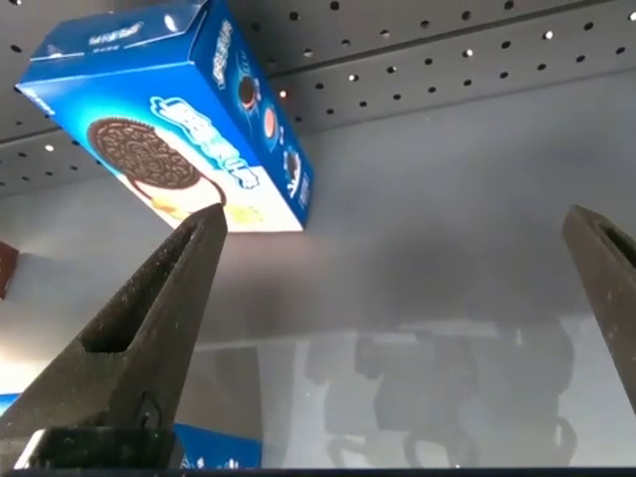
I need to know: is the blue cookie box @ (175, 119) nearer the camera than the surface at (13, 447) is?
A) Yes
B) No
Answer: B
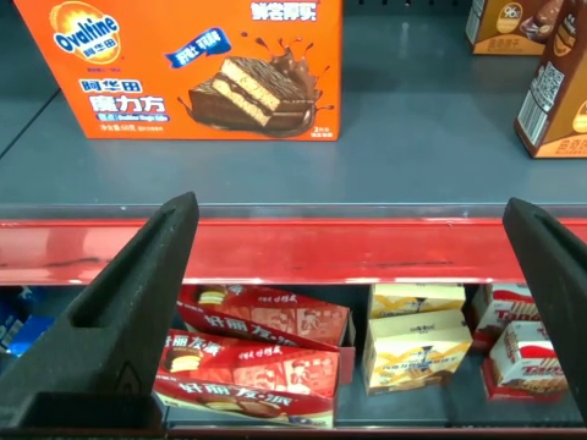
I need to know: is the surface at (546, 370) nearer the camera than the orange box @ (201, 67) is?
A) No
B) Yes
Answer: A
